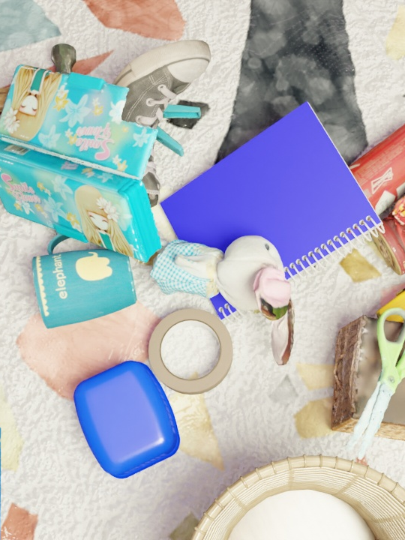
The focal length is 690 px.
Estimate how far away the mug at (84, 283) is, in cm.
77.6
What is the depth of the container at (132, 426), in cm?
74.1
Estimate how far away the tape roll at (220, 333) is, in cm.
77.3
